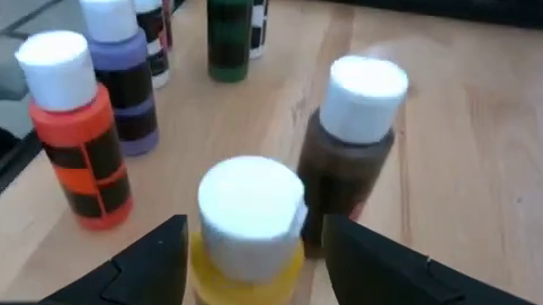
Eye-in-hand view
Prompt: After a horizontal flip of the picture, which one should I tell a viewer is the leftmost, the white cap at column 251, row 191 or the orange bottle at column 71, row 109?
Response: the white cap

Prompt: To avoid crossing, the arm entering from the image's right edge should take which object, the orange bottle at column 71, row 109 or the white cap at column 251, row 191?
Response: the white cap

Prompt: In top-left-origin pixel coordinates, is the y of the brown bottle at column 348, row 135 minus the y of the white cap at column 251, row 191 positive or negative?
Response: negative

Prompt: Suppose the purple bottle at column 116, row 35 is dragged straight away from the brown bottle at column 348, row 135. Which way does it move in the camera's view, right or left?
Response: left

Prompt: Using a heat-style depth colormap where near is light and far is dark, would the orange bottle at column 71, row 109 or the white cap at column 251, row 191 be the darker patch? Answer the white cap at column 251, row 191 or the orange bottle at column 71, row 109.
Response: the orange bottle

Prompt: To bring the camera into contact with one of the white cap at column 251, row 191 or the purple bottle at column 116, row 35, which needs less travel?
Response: the white cap

